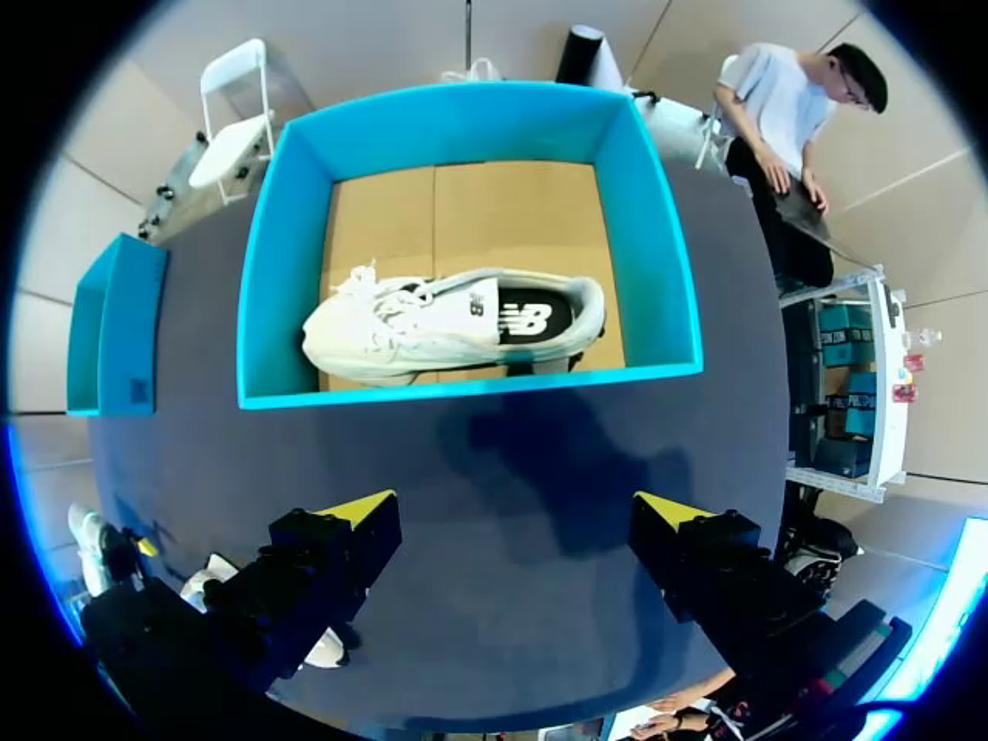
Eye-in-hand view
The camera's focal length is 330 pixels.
the white shoe at pixel (448, 324) grip opening	8 cm
